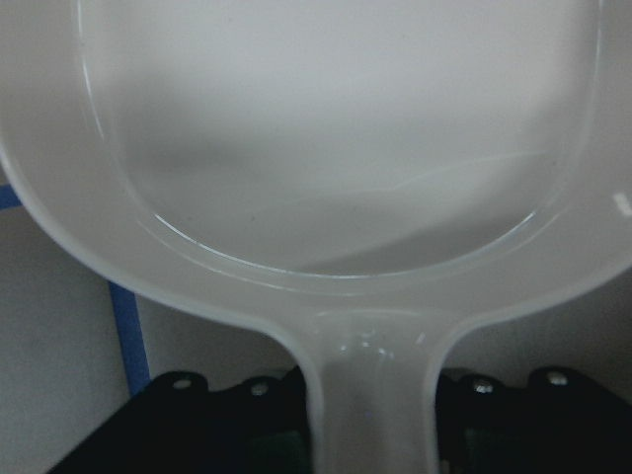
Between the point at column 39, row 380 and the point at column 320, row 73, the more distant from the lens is the point at column 39, row 380.
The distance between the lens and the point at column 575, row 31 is 16 cm.
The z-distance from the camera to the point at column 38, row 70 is 15 cm.
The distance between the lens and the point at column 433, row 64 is 16 cm.
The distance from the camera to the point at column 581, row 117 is 17 cm.
